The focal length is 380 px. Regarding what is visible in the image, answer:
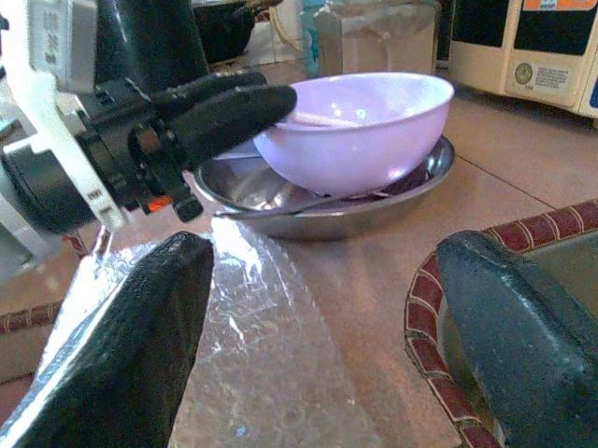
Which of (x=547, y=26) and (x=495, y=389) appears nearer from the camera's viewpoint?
(x=495, y=389)

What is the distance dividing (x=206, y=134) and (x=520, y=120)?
32.1 centimetres

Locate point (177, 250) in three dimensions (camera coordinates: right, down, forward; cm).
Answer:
(-2.7, 0.7, 8.3)

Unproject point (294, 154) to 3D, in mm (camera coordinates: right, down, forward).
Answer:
(-2, -38, 217)

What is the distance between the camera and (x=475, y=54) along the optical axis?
40.1cm

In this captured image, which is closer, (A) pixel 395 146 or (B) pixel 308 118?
(A) pixel 395 146

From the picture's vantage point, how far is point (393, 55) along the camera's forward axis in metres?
0.389

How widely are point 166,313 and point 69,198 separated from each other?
13.3 centimetres

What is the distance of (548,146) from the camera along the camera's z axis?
0.310m

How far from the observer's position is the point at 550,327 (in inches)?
2.41

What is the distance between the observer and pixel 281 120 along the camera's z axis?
211 mm

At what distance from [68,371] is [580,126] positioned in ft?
1.360

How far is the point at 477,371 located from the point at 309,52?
2.041ft

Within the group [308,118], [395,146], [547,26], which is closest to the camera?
[395,146]

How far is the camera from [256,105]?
190 mm

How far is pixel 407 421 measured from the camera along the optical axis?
0.131 metres

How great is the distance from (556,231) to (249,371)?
0.643ft

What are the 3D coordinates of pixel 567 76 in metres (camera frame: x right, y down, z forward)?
(0.224, -0.120, 0.310)

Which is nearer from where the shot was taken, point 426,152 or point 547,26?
point 426,152

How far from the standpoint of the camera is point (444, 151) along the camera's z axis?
25.0 centimetres

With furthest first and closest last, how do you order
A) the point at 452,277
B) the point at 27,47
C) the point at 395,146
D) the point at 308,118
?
the point at 308,118
the point at 395,146
the point at 27,47
the point at 452,277

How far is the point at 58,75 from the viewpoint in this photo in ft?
0.518

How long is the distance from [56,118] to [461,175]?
0.256 meters
